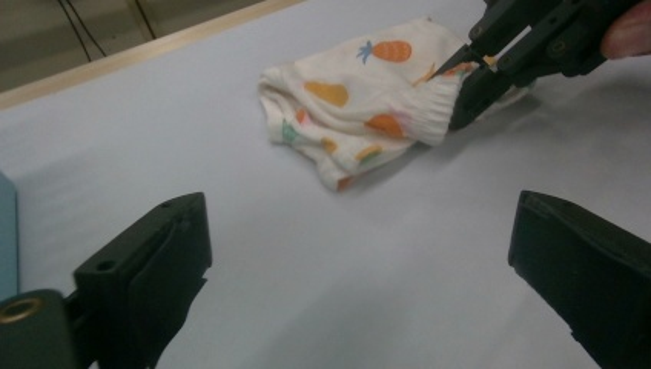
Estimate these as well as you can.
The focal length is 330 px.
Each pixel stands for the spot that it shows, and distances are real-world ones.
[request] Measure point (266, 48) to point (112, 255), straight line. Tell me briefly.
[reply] I get 28.0 cm.
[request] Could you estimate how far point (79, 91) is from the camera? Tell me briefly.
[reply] It's roughly 28.3 cm from the lens.
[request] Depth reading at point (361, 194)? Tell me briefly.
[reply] Roughly 17.9 cm.
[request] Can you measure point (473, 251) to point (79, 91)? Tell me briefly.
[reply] It's about 32.7 cm.
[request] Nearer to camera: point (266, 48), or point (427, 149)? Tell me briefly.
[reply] Should be point (427, 149).
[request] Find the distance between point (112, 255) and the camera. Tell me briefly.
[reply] 6.3 cm.
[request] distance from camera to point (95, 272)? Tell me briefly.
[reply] Estimated at 5.8 cm.
